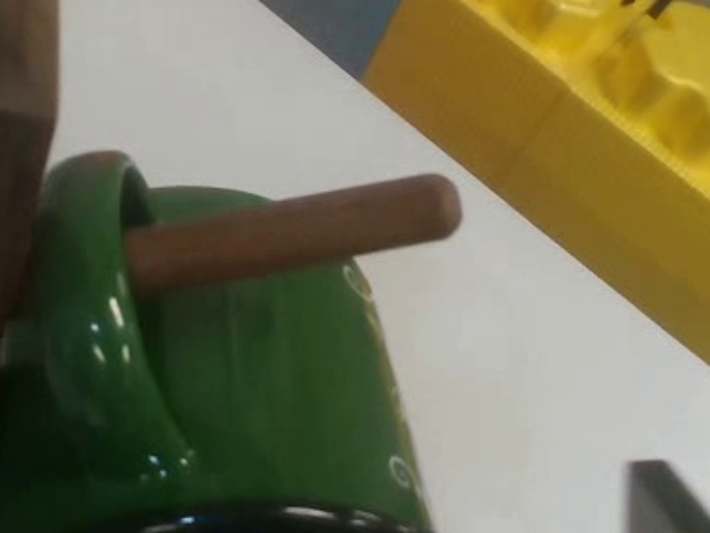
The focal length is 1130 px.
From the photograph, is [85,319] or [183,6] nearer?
[85,319]

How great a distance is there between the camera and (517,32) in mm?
894

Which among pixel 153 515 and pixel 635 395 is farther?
pixel 635 395

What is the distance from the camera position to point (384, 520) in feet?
0.53

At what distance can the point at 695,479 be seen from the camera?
21.98 inches

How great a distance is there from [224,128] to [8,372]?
16.47 inches

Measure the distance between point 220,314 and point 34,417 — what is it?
32 millimetres

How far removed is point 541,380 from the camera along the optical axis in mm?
559

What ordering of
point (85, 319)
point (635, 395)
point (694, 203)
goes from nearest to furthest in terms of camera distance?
point (85, 319) < point (635, 395) < point (694, 203)

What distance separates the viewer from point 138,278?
0.15 m

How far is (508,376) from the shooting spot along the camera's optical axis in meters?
0.55

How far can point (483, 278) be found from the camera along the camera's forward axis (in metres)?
0.58

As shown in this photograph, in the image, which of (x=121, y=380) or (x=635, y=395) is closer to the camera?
(x=121, y=380)

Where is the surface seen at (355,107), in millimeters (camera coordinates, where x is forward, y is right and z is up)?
(625, 0, 86)

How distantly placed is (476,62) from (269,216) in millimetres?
782

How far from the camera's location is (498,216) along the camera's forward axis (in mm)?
618

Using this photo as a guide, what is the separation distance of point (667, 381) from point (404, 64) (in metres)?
0.44

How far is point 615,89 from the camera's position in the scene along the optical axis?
88.7cm

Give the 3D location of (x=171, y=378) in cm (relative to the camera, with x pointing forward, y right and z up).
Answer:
(16.4, -2.7, -1.6)

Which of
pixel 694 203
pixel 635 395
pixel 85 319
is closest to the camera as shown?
pixel 85 319

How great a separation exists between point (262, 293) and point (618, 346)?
0.44 metres

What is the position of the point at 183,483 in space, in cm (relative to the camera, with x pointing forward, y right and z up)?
(15.3, -2.3, -3.0)

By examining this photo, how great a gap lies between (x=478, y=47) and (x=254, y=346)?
0.76 meters
